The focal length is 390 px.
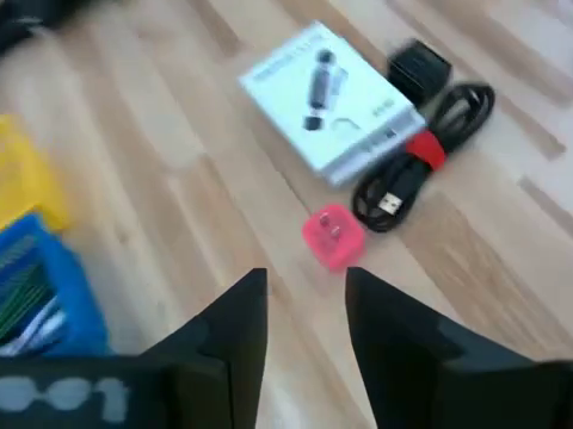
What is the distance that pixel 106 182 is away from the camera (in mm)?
360

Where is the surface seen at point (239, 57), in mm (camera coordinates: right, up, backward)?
(-47, 154, -380)

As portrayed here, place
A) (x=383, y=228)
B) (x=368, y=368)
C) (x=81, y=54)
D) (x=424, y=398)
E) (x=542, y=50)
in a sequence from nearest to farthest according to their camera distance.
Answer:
(x=424, y=398), (x=368, y=368), (x=383, y=228), (x=542, y=50), (x=81, y=54)

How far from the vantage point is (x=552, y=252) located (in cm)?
26.0

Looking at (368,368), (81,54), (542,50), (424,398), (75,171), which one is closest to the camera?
(424,398)

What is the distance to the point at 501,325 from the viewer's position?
250 mm

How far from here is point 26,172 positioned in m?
0.31

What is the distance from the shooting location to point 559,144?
0.28 metres

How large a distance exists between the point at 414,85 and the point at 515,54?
0.309 feet

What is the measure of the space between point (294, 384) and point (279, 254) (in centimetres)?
9.4

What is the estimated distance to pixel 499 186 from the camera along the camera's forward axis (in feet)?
0.93

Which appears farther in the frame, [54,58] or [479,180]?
[54,58]

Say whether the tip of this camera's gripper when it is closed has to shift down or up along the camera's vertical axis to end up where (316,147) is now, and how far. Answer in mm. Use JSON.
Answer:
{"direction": "up", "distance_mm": 70}

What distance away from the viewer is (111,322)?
1.014 ft

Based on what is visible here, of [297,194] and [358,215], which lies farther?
[297,194]

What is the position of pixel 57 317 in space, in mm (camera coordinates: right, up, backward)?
(-170, -77, -280)

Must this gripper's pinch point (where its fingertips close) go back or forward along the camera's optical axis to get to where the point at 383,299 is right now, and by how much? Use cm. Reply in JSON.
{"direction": "back", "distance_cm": 2.6}

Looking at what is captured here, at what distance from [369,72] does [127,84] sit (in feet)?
0.83

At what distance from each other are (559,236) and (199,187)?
0.27 meters

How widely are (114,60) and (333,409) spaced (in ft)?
1.33

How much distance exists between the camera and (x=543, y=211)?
0.884 ft

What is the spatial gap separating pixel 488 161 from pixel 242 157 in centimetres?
19.4

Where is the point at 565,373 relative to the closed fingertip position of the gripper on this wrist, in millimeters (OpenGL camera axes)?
(20, 5, 72)

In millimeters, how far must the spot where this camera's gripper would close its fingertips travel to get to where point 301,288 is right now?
180

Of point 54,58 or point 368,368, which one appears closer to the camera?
point 368,368

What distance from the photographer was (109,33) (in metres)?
0.44

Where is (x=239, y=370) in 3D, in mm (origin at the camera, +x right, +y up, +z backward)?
(-8, -25, -61)
